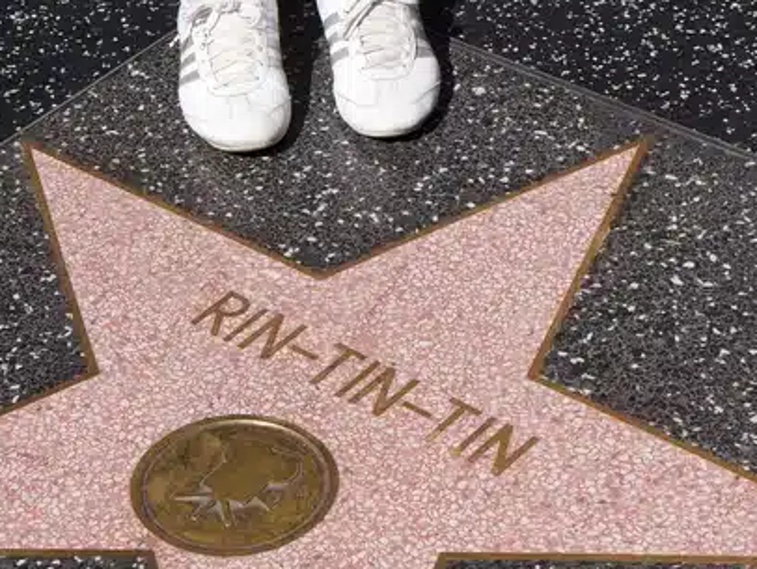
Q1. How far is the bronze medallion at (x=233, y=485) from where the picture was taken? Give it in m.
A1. 1.687m

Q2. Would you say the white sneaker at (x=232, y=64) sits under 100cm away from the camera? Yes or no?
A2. no

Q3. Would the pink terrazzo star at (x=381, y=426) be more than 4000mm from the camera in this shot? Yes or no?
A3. no

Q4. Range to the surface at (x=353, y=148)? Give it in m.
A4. 1.943m

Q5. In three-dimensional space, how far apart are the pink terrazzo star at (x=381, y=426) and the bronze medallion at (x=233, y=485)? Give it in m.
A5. 0.112m

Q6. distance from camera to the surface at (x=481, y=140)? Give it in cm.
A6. 194.2cm

